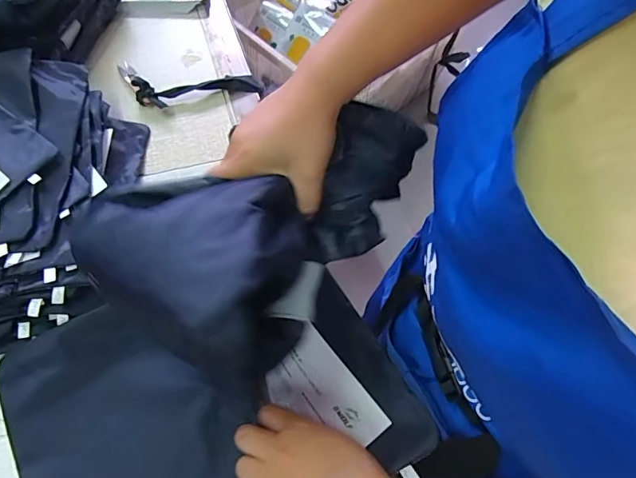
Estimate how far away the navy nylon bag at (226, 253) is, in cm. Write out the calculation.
Edges: (380, 107), (186, 361)
Real span ≈ 24.6 cm
Apparent span = √((380 − 186)² + (361 − 107)²) = 320 px
Focal length ≈ 450 px
Depth = focal length × real span ÷ apparent span = 450 × 24.6 ÷ 320 = 34.6 cm
